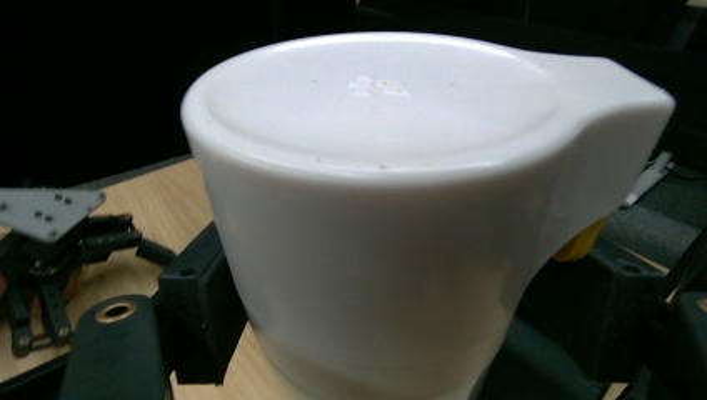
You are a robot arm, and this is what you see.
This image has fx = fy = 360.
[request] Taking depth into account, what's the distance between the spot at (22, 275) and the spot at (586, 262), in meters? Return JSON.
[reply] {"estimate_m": 0.393}
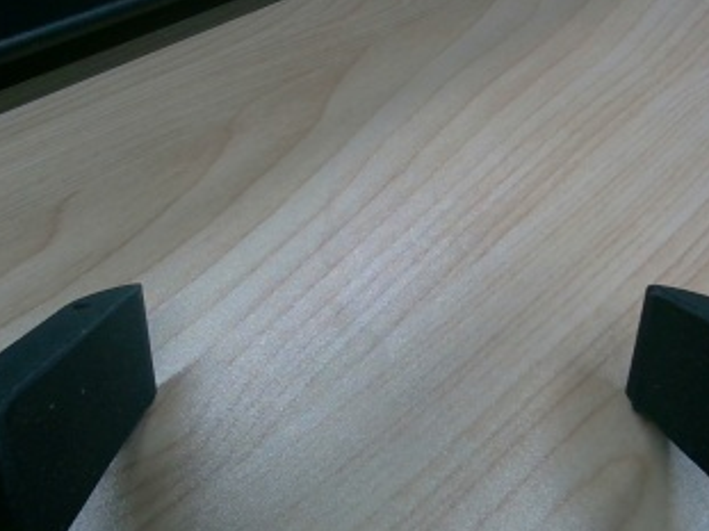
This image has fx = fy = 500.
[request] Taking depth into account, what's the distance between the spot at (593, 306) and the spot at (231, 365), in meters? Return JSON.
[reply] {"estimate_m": 0.074}
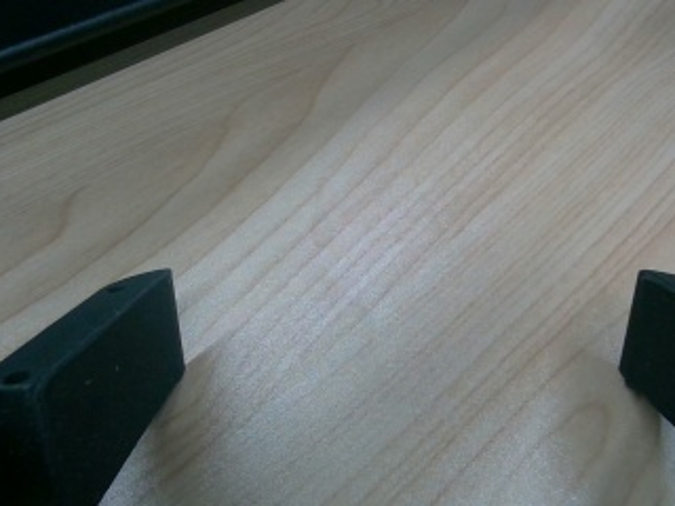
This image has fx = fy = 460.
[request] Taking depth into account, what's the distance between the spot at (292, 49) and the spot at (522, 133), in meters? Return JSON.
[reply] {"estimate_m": 0.084}
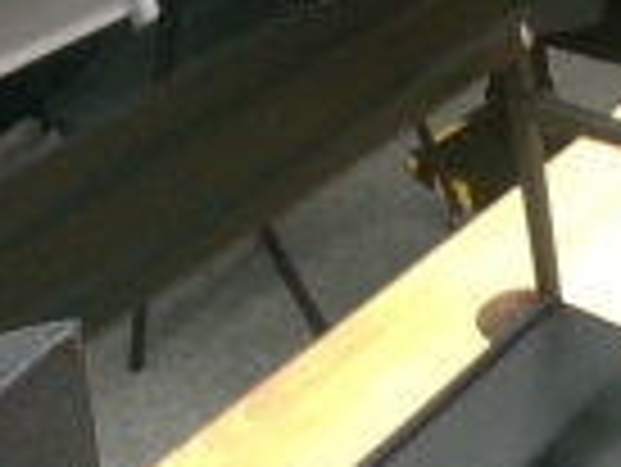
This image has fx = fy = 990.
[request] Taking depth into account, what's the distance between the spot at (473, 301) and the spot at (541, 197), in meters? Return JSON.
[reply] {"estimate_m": 0.083}
